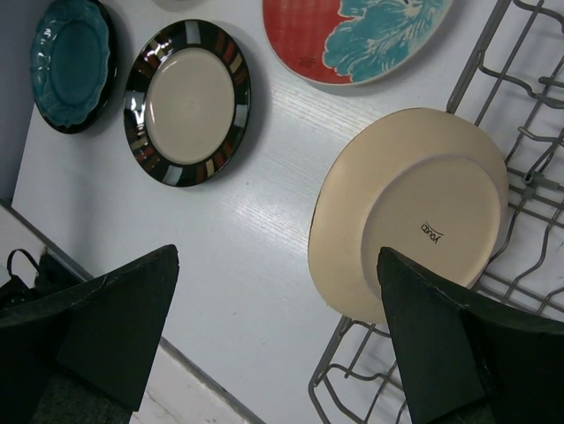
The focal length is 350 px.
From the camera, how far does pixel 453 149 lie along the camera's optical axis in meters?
0.253

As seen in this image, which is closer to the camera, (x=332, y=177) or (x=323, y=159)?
(x=332, y=177)

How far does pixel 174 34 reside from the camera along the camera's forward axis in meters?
0.473

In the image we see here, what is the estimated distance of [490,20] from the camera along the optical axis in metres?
0.270

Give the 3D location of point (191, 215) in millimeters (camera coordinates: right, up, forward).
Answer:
(-130, -5, 503)

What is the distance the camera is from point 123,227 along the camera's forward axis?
0.566 meters

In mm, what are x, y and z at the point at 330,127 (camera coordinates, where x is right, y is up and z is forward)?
(56, 98, 405)

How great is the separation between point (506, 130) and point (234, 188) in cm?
31.7

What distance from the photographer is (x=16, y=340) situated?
0.063m

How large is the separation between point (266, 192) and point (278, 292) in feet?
0.423

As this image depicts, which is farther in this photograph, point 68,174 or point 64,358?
point 68,174

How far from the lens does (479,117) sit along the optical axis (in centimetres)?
33.5

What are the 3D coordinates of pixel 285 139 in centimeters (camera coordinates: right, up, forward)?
(0.4, 9.0, 43.1)

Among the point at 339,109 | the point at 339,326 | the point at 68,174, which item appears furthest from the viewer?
the point at 68,174

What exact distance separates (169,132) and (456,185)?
391mm

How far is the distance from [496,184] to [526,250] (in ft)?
0.327

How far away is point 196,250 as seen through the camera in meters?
0.501

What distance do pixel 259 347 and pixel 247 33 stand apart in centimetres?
41.2

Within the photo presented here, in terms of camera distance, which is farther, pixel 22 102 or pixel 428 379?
pixel 22 102

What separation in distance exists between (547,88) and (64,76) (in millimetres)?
682

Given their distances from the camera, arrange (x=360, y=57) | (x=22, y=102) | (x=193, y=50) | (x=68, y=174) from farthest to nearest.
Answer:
(x=22, y=102) > (x=68, y=174) > (x=193, y=50) > (x=360, y=57)

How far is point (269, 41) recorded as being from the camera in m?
0.404

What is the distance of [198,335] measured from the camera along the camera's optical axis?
1.669 ft
